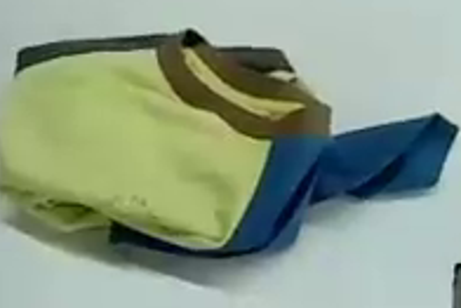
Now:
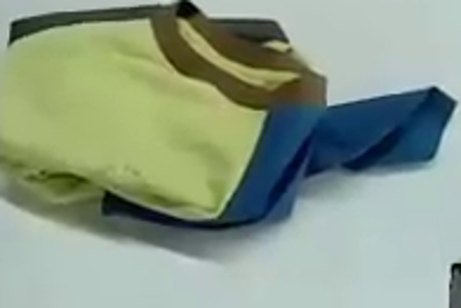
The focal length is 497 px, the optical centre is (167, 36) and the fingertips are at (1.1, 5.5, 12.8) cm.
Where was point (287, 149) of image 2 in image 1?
[292, 178]
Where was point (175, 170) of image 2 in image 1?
[181, 200]
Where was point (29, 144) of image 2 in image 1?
[36, 174]
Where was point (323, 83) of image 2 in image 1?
[327, 112]
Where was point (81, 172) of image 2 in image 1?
[88, 202]
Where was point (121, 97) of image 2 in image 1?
[127, 127]
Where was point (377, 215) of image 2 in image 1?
[381, 241]
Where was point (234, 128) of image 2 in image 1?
[239, 157]
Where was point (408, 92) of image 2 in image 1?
[411, 120]
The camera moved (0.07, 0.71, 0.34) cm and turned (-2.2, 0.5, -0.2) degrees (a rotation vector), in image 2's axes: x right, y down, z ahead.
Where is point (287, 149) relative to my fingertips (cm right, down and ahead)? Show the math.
Match in image 1: (292, 178)
Lens distortion: too large to triangulate
Depth: about 26.5 cm
Right of the camera: about 6.7 cm
Down from the camera: about 6.3 cm
Offset = (right, down, depth) - fingertips = (6.7, 6.3, 26.5) - (1.1, 5.5, 12.8) = (5.6, 0.8, 13.7) cm
Is that point where the fingertips would close? no
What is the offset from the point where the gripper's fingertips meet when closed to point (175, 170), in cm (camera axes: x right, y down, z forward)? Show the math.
Match in image 1: (181, 200)
Lens distortion: small
Without the rotation = (181, 200) rotated by (2.2, -0.5, 0.2) degrees = (176, 179)
Disparity in y = 179 - 170 = 9 px, too small to triangulate
Depth: about 26.0 cm
Right of the camera: about 0.4 cm
Down from the camera: about 7.2 cm
Offset = (right, down, depth) - fingertips = (0.4, 7.2, 26.0) - (1.1, 5.5, 12.8) = (-0.7, 1.7, 13.2) cm
Is that point where the fingertips would close? no
